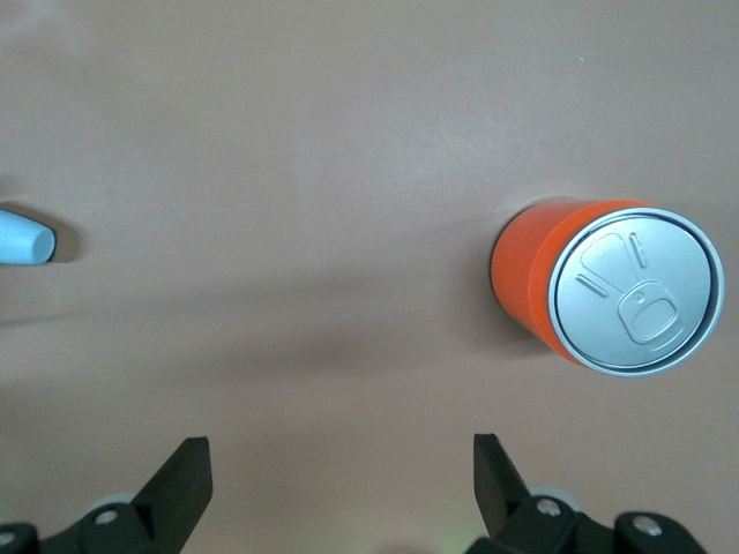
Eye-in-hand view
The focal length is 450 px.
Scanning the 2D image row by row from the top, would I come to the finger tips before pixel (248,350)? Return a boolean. False
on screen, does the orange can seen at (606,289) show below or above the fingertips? Above
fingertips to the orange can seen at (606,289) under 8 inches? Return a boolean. False
